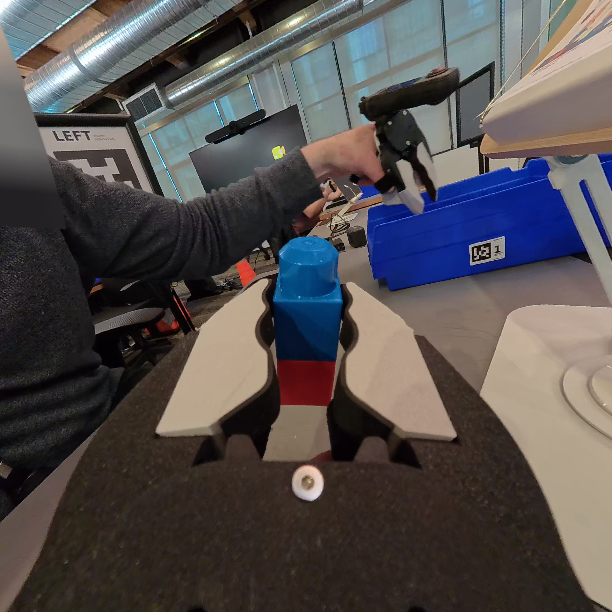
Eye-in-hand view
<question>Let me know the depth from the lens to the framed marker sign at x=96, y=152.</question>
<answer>It's roughly 64.0 centimeters from the lens.</answer>
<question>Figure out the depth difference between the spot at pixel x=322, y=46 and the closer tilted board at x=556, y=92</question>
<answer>Estimated 390.2 centimeters.</answer>
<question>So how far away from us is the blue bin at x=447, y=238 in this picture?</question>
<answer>The blue bin at x=447, y=238 sits about 33.3 centimeters away.</answer>
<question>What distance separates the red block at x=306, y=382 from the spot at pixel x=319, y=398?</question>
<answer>Somewhere around 1.4 centimeters.</answer>
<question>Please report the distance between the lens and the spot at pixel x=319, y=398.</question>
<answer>14.4 centimeters or so.</answer>
